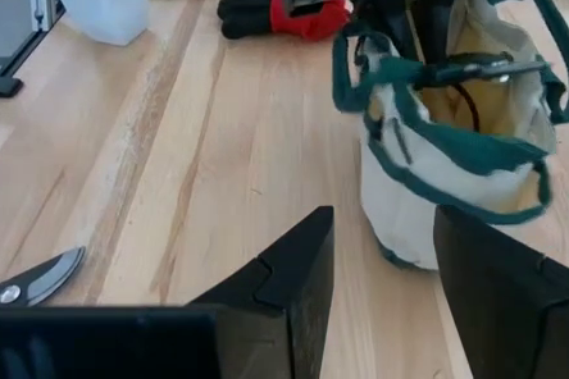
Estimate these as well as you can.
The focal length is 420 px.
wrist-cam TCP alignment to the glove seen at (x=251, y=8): 12.0 centimeters left, 4.3 centimeters up
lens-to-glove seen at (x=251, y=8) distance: 48.4 centimeters
